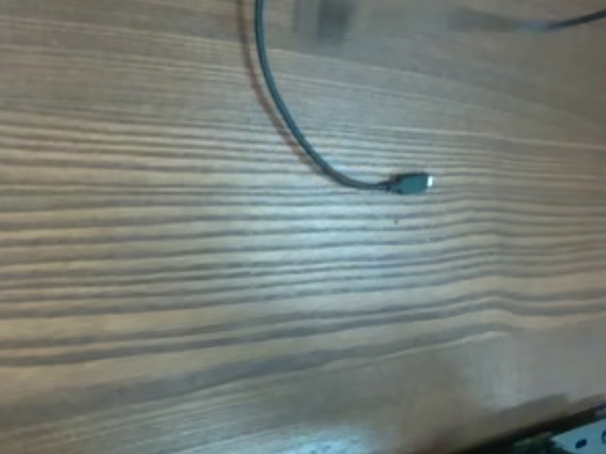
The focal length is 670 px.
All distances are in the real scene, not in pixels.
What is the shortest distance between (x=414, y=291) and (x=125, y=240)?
8.17 inches

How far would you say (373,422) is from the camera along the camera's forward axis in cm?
43.4

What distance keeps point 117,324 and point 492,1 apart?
0.343m

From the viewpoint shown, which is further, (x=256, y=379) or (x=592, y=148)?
(x=592, y=148)

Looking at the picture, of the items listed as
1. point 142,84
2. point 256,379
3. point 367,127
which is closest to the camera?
point 142,84

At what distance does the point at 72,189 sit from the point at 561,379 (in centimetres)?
43.3

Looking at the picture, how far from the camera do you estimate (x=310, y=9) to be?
0.390m

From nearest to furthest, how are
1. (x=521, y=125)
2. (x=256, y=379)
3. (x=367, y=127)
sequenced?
(x=256, y=379) < (x=367, y=127) < (x=521, y=125)

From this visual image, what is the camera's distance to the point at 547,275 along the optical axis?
1.771ft

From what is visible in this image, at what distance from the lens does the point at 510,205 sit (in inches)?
19.96

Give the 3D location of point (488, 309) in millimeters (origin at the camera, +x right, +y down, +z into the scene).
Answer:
(136, 62, 498)

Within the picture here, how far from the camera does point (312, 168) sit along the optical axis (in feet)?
1.297

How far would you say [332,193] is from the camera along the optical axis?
406 millimetres

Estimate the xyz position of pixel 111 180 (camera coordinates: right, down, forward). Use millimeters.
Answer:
(-94, -22, 322)

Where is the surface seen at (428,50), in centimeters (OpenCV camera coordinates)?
(8.1, -11.5, 44.9)

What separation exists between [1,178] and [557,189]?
1.371 ft

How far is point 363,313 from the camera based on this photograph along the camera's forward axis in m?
0.425

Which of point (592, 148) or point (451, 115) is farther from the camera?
point (592, 148)

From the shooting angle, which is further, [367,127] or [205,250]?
[367,127]

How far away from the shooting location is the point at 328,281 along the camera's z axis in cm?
40.6

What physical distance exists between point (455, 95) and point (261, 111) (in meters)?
0.159

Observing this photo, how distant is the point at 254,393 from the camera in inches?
14.85

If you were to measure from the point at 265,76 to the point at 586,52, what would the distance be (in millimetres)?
310
